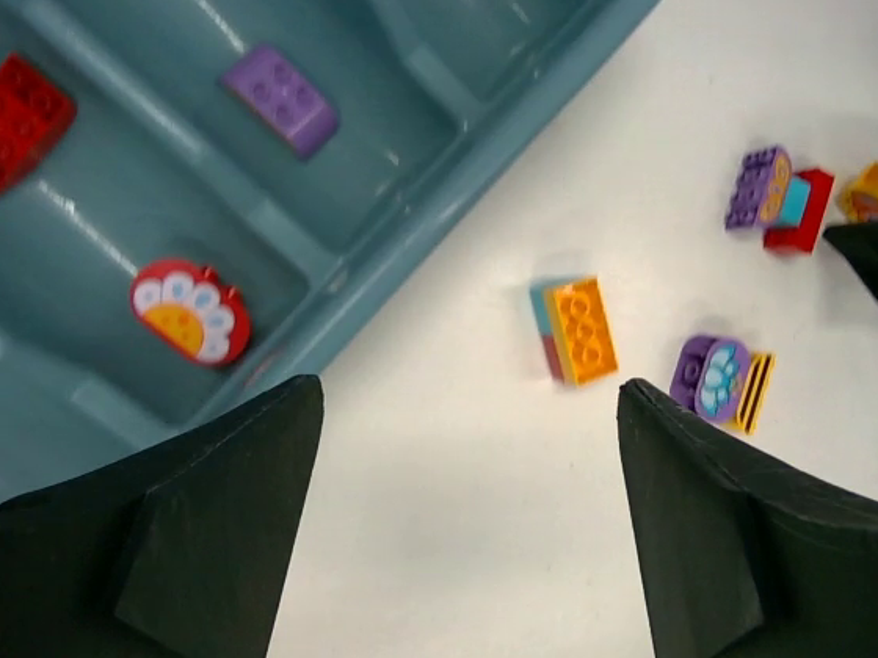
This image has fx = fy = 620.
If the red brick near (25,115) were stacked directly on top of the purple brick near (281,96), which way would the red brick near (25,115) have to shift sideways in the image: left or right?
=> right
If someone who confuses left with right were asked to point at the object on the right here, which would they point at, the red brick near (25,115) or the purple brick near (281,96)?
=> the red brick
